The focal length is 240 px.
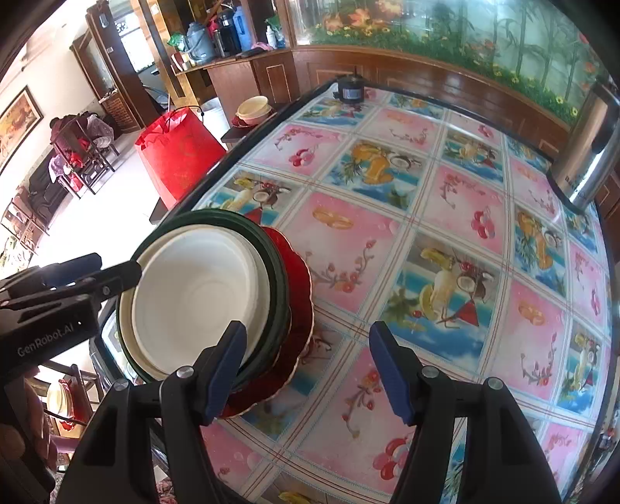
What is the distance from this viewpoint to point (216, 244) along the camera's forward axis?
0.659 ft

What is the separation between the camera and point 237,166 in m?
0.369

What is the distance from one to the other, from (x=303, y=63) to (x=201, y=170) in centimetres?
98.5

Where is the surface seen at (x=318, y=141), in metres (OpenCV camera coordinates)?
(0.019, -0.206, 0.370)

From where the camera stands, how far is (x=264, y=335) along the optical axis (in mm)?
163

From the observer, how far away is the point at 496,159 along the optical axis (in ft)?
1.020

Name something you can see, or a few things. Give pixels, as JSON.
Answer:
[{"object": "steel flask", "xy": [589, 147]}]

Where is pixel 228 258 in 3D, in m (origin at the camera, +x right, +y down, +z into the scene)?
(-0.069, -0.004, 0.200)

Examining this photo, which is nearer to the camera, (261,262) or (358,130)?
(261,262)

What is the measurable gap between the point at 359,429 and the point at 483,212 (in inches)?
12.25

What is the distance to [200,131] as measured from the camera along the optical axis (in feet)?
1.817

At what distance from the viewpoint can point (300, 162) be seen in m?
0.348

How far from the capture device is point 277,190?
325 millimetres

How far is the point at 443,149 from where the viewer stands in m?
0.332

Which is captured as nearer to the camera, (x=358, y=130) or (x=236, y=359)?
(x=236, y=359)

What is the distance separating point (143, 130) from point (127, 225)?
218.9cm

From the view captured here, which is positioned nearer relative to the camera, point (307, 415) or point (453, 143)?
point (307, 415)

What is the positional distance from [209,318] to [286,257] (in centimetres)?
9.1
